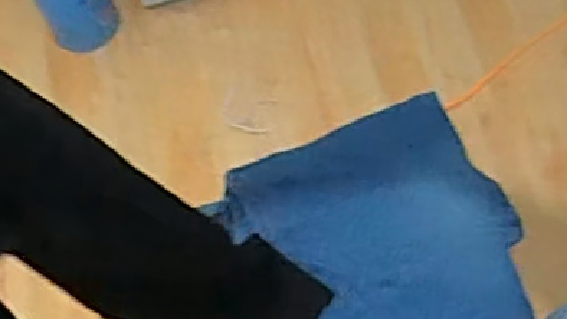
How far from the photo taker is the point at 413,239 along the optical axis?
0.84 m

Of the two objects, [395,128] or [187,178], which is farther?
[187,178]

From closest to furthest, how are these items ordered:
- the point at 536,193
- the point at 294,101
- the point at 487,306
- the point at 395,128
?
the point at 487,306, the point at 395,128, the point at 536,193, the point at 294,101

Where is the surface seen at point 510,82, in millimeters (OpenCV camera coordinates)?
(409, -139, 1477)

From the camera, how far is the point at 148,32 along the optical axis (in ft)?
5.06

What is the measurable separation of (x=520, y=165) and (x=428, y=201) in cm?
63.0

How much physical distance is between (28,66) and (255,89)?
1.307 ft

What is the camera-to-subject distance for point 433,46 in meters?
1.67

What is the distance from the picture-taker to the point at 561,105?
145.0 centimetres

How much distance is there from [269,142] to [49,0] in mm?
451

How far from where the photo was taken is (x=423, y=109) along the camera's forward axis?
926mm

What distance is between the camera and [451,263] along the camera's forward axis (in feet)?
2.73

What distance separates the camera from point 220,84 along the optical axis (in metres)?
1.54

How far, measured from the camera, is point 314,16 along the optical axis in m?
1.62

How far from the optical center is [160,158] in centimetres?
147.5

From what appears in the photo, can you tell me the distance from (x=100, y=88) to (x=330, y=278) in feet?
2.56

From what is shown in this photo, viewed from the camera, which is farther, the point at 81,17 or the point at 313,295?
the point at 81,17

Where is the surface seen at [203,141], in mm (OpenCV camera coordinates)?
(-138, -32, 1502)

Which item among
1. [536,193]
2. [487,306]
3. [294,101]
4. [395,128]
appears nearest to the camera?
[487,306]

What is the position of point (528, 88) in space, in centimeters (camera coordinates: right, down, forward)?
(44.2, -12.8, 146.9)

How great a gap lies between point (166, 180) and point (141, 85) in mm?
175

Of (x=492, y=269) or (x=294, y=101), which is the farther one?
(x=294, y=101)

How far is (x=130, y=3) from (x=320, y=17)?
354mm
